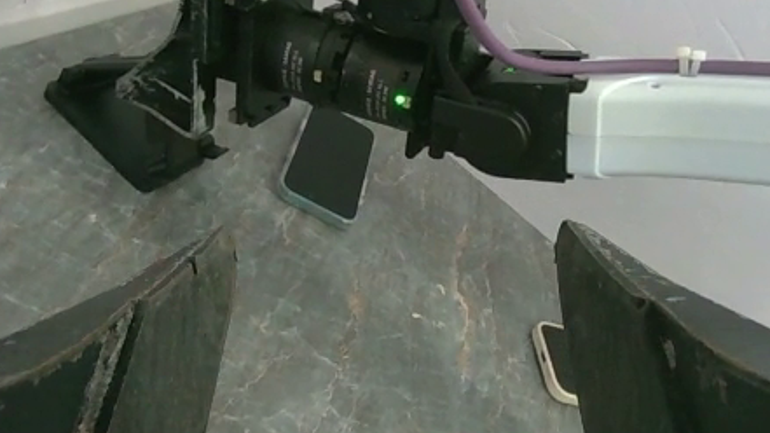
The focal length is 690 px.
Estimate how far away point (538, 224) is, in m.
0.76
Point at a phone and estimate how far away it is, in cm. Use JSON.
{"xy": [557, 386], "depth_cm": 57.6}
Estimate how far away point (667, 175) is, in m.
0.35
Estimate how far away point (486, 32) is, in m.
0.36
